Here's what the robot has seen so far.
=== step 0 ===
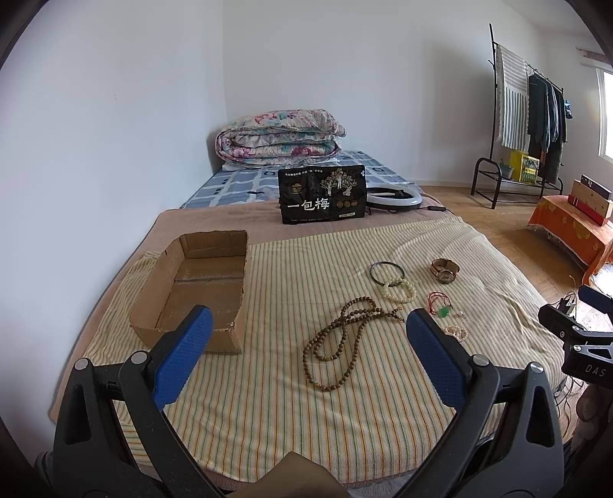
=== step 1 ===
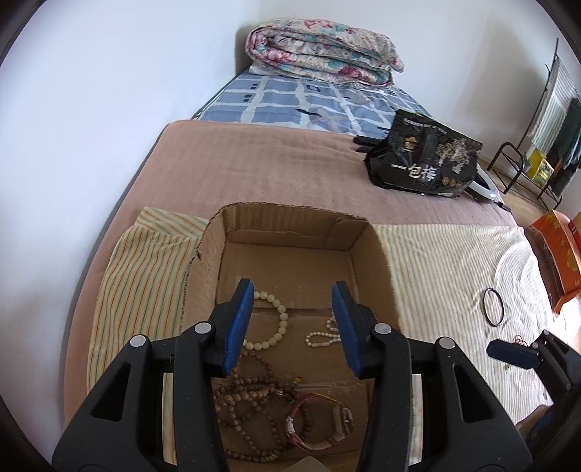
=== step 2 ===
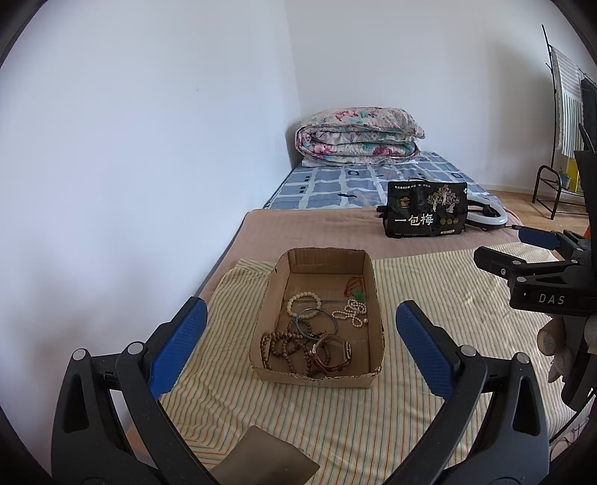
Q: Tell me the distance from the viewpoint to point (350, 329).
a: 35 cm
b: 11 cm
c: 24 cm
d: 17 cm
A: a: 35 cm
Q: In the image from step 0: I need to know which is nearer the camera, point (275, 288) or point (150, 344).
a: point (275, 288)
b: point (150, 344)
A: b: point (150, 344)
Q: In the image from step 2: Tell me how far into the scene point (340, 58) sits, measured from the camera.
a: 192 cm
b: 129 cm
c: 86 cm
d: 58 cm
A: b: 129 cm
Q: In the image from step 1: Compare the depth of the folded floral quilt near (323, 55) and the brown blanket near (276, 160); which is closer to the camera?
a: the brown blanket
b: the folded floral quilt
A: a: the brown blanket
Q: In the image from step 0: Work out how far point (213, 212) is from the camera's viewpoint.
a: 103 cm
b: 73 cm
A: b: 73 cm
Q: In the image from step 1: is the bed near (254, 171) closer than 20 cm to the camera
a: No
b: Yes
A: a: No
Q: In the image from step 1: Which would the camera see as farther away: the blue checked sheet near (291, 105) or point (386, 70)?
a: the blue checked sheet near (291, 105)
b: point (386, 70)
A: b: point (386, 70)
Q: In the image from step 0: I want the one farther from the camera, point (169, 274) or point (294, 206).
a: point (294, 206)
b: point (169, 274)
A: a: point (294, 206)
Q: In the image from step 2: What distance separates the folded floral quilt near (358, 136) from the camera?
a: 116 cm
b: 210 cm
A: a: 116 cm
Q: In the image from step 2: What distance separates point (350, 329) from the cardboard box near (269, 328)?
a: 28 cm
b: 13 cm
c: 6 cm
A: b: 13 cm
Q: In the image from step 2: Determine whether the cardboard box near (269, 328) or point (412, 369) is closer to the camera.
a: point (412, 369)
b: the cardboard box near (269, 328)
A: a: point (412, 369)
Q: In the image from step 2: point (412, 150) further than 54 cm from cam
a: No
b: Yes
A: b: Yes
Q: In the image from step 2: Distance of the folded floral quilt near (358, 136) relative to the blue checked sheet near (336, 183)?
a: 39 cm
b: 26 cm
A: a: 39 cm
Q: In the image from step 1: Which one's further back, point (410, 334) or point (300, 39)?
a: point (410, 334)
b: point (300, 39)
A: b: point (300, 39)
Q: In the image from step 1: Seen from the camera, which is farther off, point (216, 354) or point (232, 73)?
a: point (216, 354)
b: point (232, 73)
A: b: point (232, 73)
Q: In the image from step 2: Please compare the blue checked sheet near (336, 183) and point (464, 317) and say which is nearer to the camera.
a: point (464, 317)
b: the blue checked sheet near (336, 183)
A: a: point (464, 317)
